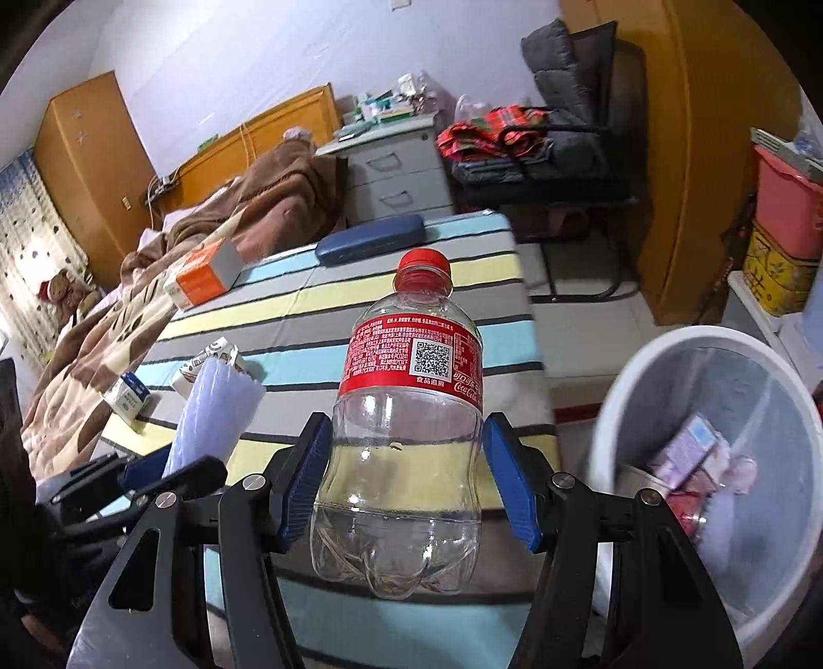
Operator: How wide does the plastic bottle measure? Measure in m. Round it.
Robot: about 0.05m
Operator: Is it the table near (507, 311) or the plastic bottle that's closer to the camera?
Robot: the plastic bottle
